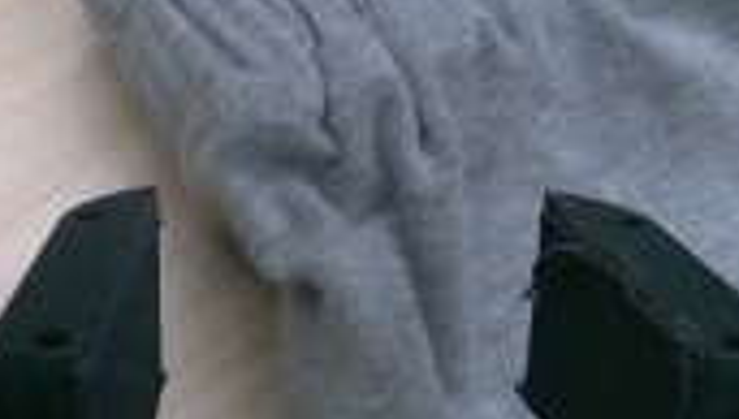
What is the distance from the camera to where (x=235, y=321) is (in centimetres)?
14.8

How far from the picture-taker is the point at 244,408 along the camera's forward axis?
142 mm

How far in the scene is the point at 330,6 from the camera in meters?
0.128

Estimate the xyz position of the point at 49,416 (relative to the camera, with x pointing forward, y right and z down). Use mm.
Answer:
(68, -24, 15)

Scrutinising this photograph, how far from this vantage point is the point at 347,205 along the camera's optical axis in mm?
121

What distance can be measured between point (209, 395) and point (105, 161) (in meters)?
0.044

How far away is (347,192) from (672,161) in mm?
57

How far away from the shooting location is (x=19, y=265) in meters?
0.144

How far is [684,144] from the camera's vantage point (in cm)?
15.1

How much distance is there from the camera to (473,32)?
0.136m

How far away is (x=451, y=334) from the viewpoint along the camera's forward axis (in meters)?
0.120

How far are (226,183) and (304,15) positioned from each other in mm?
27

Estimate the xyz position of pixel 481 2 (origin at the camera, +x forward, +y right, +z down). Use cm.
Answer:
(14.0, 1.6, -3.0)

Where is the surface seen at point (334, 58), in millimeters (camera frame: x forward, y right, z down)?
(123, -5, -20)

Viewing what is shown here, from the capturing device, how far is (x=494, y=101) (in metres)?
0.138

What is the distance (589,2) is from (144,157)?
76mm
